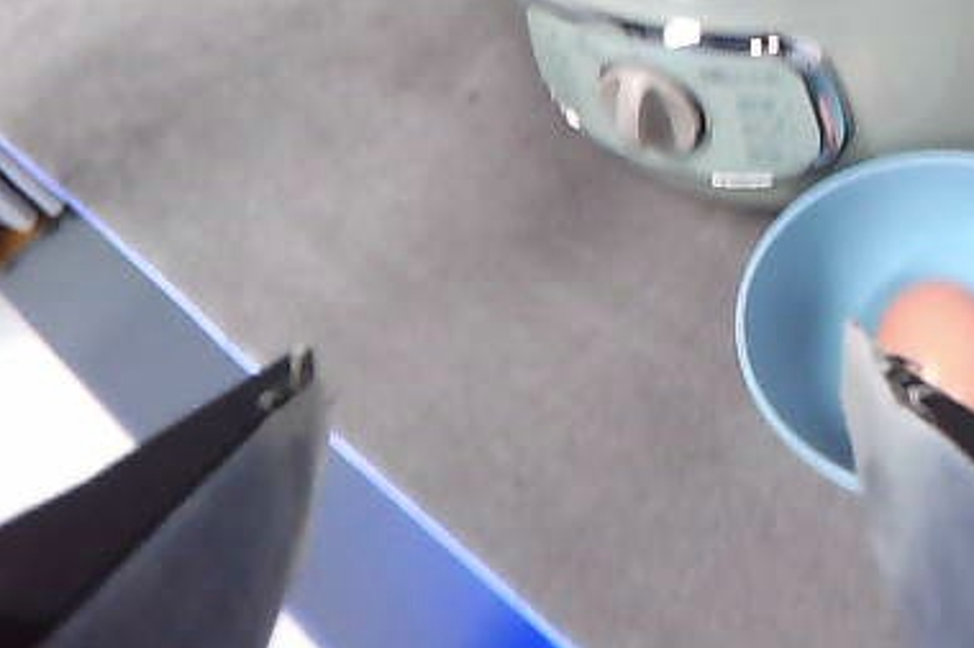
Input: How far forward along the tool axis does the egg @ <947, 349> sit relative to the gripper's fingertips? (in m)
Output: 0.193 meters
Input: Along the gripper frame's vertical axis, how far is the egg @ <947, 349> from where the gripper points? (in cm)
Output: 11.1 centimeters down
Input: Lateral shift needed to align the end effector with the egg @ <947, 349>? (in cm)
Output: 10.9 centimeters right
